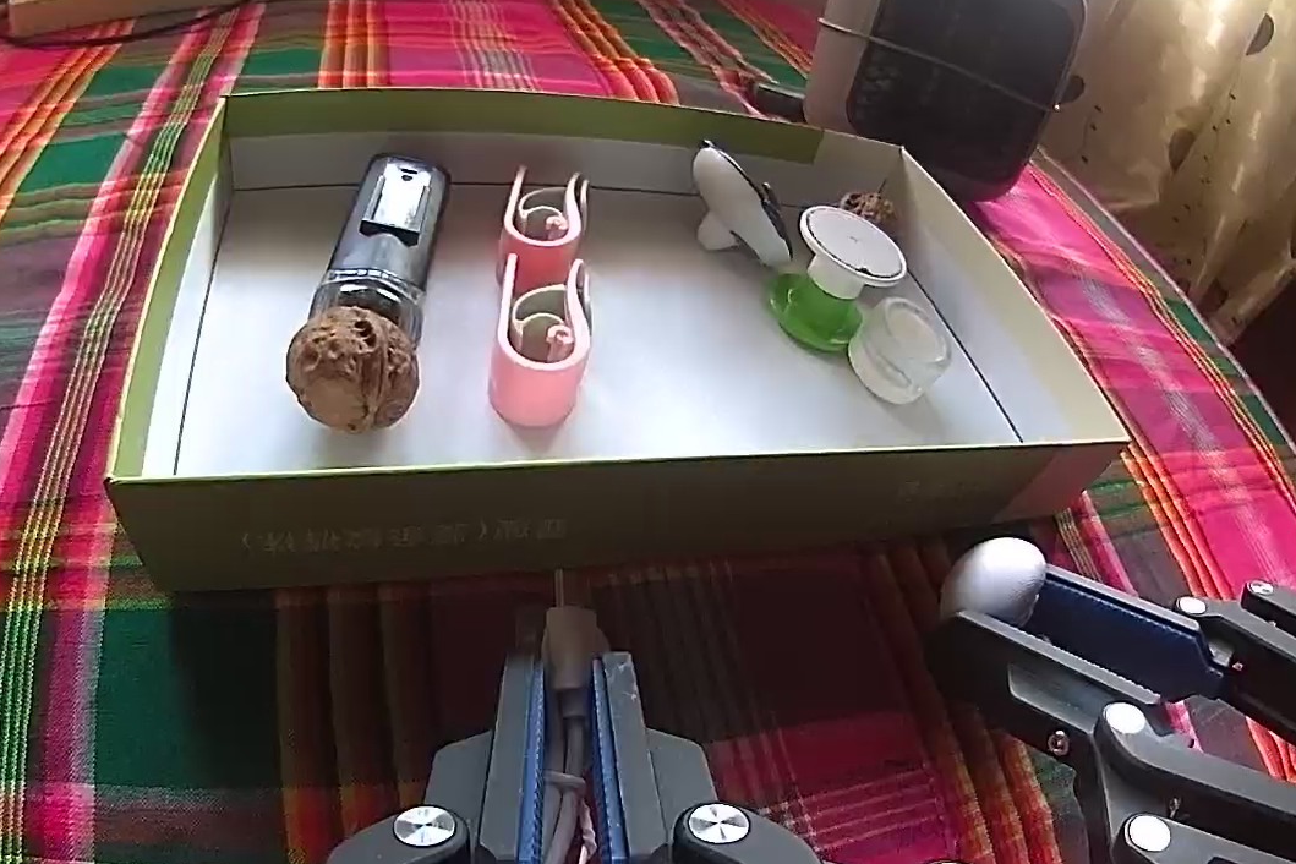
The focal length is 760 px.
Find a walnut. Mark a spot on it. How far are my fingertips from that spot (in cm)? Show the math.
Where the fingertips would meet: pixel (561, 681), depth: about 13.1 cm
Walnut: pixel (349, 362), depth: about 14.5 cm
Ahead = object depth - fingertip depth = 14.5 - 13.1 = 1.4 cm
Right of the fingertips: about -4.2 cm
Down from the fingertips: about -5.9 cm
Straight-line distance = sqrt(ahead^2 + right^2 + down^2) = sqrt(1.4^2 + (-4.2)^2 + (-5.9)^2) = 7.4 cm
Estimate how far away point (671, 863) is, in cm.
7.4
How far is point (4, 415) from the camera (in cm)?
15.1
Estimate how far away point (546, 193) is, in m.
0.213
